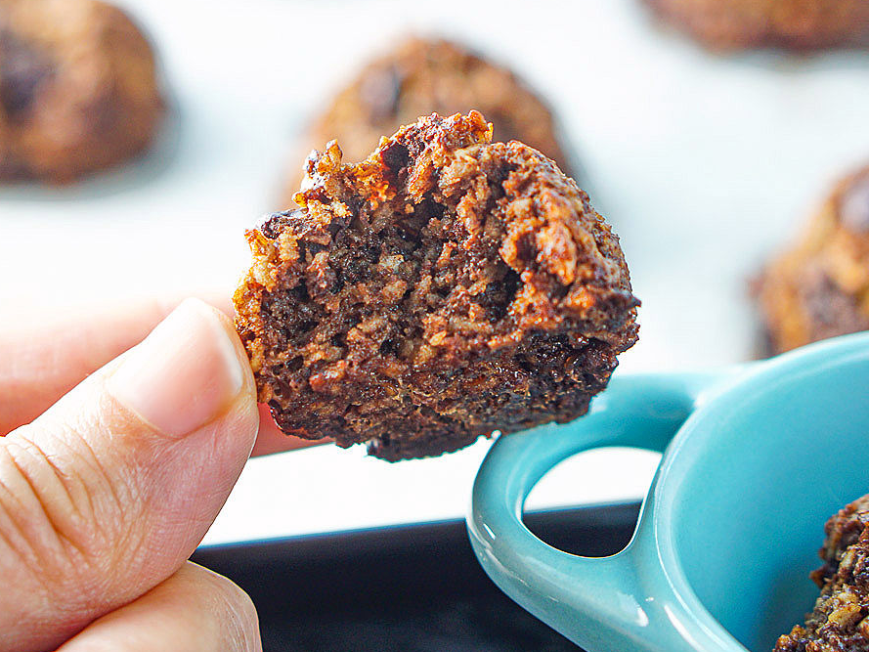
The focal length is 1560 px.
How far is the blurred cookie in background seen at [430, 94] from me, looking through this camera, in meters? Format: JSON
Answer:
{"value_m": 0.270}
